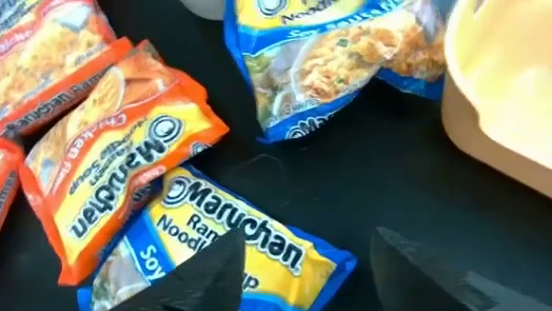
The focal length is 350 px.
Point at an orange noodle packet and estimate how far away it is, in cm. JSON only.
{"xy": [143, 122], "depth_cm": 20.9}
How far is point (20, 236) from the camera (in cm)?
27.0
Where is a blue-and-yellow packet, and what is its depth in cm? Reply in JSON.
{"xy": [298, 269], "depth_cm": 18.5}
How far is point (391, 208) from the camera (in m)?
0.21
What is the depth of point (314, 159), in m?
0.23
